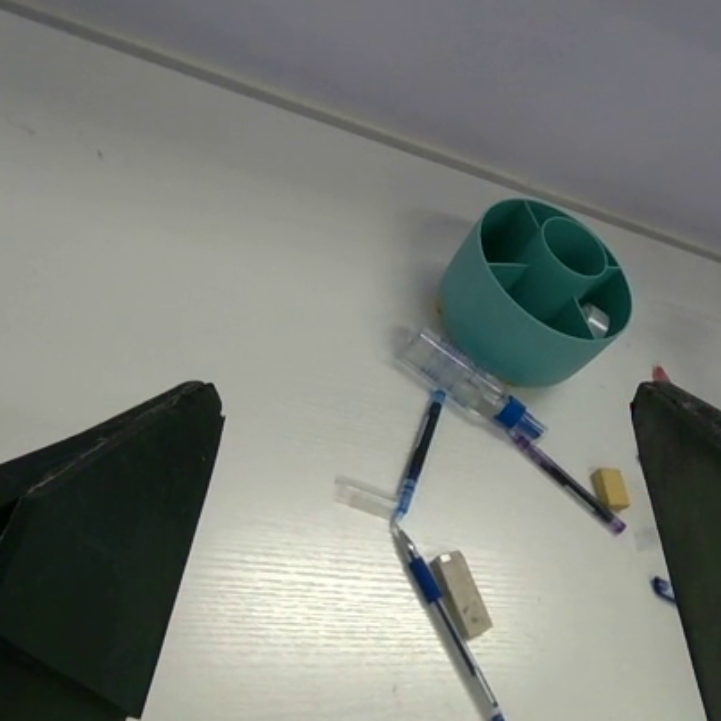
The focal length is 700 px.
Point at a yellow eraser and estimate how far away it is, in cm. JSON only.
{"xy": [609, 482], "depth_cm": 57.0}
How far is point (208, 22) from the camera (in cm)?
64.8
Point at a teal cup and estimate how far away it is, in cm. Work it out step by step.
Location: (525, 281)
Edge pixels: (469, 232), (593, 356)
Apparent size = √((593 − 469)² + (356 − 232)²) = 175 px
Actual size ≈ 13.7 cm
Depth = focal length × actual size ÷ apparent size = 700 × 13.7 ÷ 175 = 54.8 cm
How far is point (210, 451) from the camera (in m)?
0.146
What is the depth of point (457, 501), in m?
0.505
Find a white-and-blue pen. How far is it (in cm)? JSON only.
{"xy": [417, 566], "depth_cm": 45.5}
